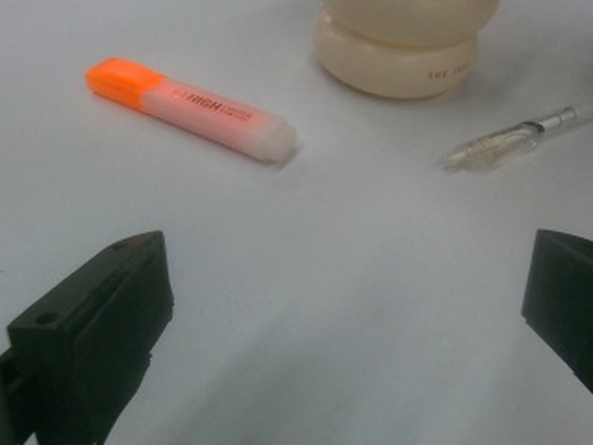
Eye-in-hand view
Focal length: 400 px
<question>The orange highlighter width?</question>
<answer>2.3 cm</answer>
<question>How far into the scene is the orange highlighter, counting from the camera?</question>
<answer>20.0 cm</answer>
